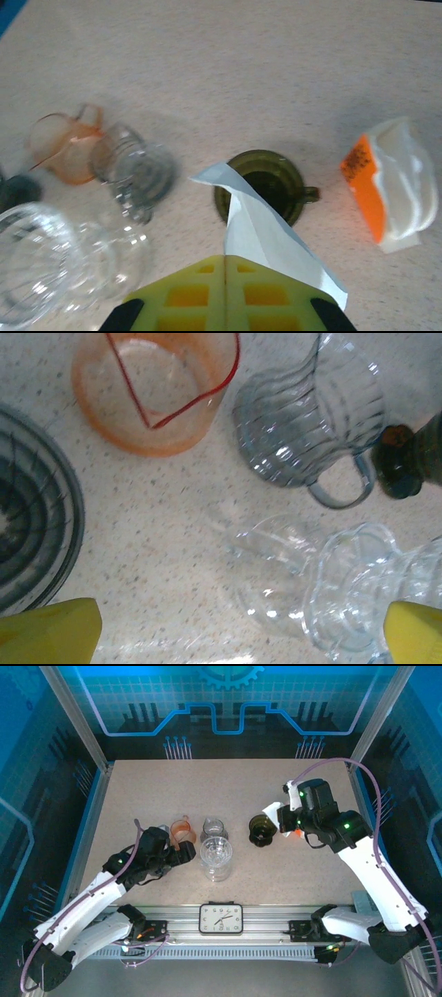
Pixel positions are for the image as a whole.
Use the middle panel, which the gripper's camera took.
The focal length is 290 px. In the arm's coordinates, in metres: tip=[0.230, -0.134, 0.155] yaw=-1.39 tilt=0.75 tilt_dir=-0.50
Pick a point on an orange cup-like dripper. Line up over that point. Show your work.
Orange cup-like dripper: at (155, 391)
Going straight down, the gripper lands at: (146, 568)
Error right in the picture ≈ 0.002 m
Error up in the picture ≈ 0.140 m
Picture right, in the arm's axes = (cos(yaw), sin(yaw)) = (cos(-1.39), sin(-1.39)) = (0.180, -0.984)
Picture up, in the arm's axes = (-sin(yaw), cos(yaw)) = (0.984, 0.180)
Move = error right × picture right + error up × picture up = 0.002 × (0.180, -0.984) + 0.140 × (0.984, 0.180) = (0.138, 0.023) m
New position = tip + move = (0.230, -0.134) + (0.138, 0.023) = (0.368, -0.111) m
Distance to move = √(0.138² + 0.023²) = 0.140 m
Already lined up (within 0.02 m)? 0.140 ≥ 0.02, so no
